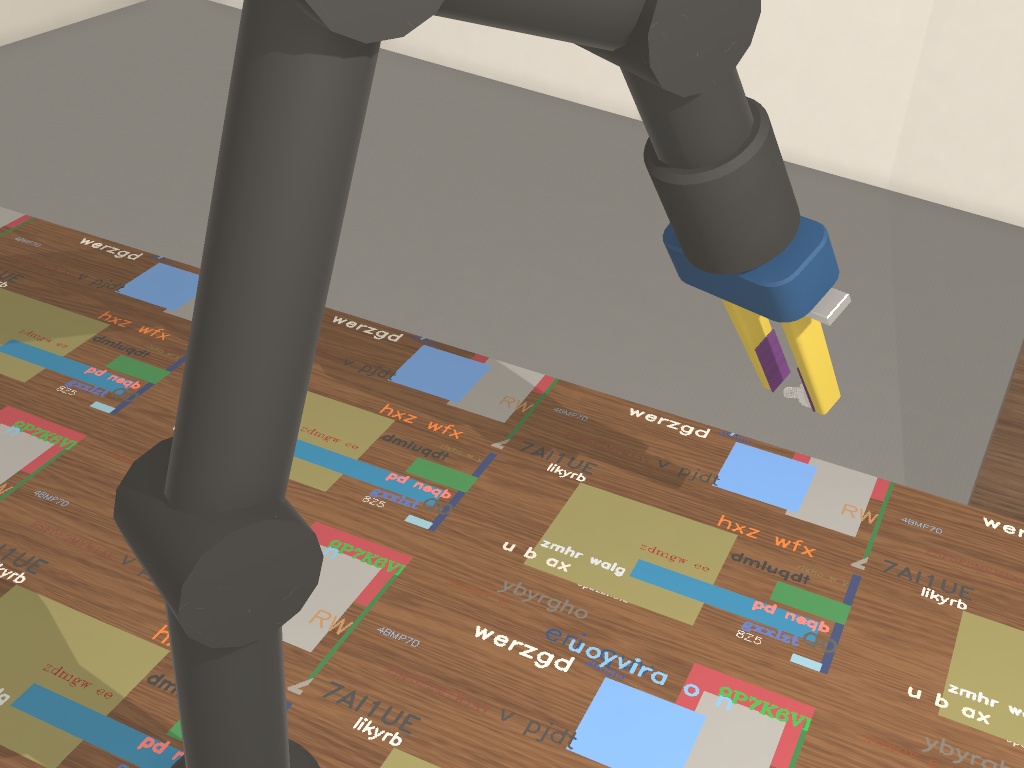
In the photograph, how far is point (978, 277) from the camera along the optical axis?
2958mm

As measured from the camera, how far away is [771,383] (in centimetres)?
67.0

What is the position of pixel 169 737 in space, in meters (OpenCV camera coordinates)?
(-0.170, 0.175, 0.623)

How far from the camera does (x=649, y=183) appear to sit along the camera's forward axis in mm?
3282

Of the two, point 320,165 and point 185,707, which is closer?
point 320,165

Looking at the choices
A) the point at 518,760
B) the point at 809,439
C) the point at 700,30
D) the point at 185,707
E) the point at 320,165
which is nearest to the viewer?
the point at 320,165

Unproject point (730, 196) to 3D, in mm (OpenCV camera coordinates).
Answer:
(92, -79, 530)

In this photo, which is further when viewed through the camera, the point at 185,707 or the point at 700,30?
the point at 185,707

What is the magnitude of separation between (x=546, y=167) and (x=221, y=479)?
2957 mm

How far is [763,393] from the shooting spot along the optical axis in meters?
2.494

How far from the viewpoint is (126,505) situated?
18.43 inches

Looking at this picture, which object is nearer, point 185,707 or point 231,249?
point 231,249

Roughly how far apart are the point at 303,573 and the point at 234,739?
9.0 cm

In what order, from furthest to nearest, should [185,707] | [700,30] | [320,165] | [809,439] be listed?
[809,439]
[185,707]
[700,30]
[320,165]

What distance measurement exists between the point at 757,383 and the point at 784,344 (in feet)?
0.576

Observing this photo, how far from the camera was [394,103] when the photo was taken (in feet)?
11.914

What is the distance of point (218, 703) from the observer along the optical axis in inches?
19.44

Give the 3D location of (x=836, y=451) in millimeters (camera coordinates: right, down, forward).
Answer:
(606, 126, 2347)

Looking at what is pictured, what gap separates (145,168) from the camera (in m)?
3.173

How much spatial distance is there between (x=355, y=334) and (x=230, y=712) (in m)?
0.476

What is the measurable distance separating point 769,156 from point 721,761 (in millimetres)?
303

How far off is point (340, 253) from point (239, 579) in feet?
8.079

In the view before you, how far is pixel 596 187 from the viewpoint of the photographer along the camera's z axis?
3.242 meters
